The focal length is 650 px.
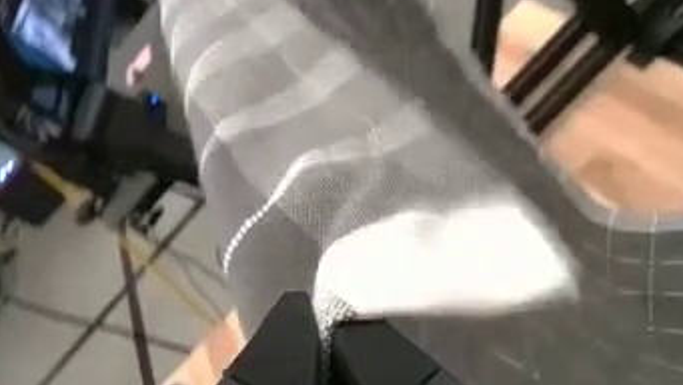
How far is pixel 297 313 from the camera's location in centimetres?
9.2

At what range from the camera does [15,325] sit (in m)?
3.429

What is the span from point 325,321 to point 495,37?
0.610 m

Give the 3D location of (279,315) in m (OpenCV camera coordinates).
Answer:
(-0.009, 0.017, 0.090)

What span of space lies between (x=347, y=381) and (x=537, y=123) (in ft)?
2.329

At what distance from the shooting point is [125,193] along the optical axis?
1087mm

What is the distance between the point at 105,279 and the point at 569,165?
106.81 inches

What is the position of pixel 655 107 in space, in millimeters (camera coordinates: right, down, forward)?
(304, -83, 676)

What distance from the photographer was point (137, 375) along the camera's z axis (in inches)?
96.71

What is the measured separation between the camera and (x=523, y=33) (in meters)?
0.824

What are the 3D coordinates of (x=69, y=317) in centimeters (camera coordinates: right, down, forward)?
(-134.3, 61.8, 304.4)

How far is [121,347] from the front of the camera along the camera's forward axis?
2648 millimetres

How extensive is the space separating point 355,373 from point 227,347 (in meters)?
0.867

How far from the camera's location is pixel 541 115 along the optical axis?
749 millimetres

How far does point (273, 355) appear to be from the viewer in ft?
0.251

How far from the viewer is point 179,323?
2.439 m
